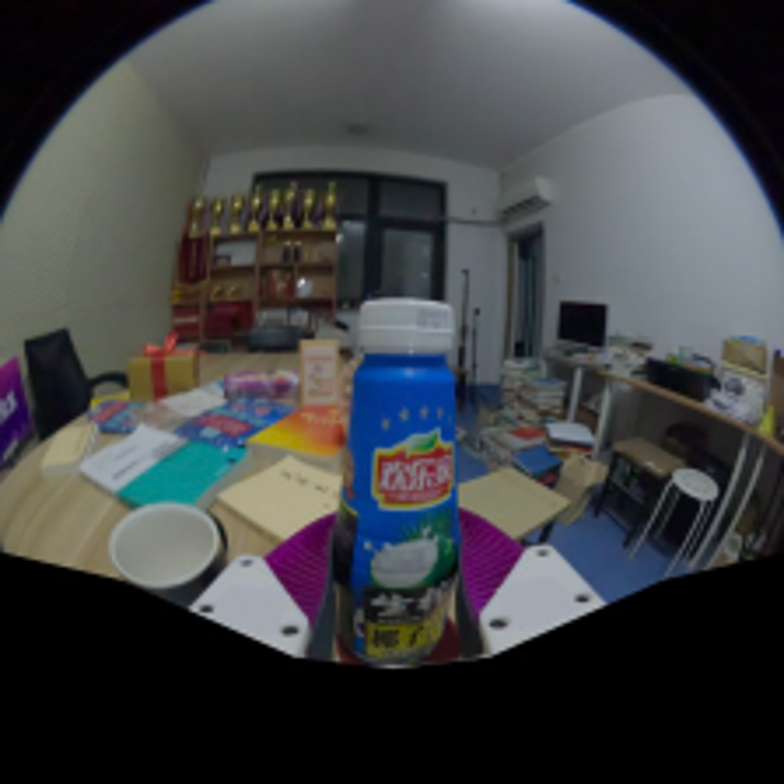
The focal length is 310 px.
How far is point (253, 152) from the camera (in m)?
2.498
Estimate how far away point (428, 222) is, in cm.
326.6
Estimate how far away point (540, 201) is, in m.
2.414
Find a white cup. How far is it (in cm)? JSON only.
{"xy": [166, 551], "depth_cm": 12.6}
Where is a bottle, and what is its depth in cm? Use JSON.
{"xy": [397, 533], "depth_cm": 9.2}
